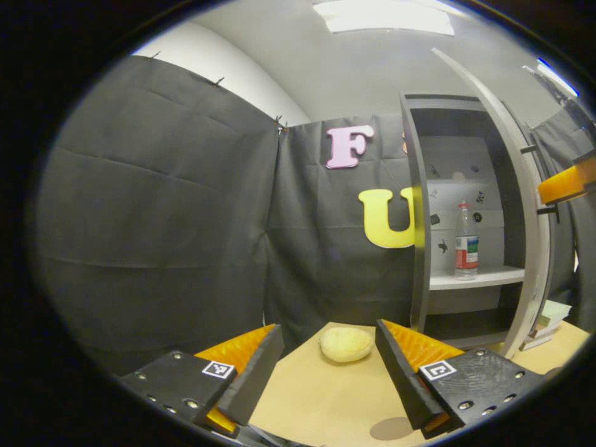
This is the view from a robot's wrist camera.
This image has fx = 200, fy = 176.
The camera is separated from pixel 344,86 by 75.3 in.
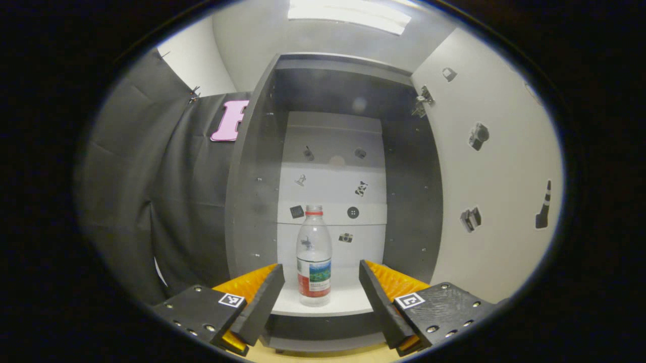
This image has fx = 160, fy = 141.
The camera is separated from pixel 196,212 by 22.5 in.
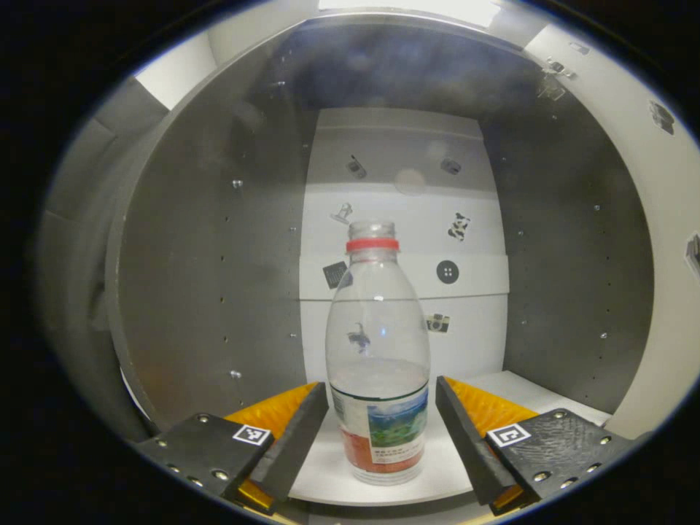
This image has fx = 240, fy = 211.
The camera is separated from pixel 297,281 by 13.3 in.
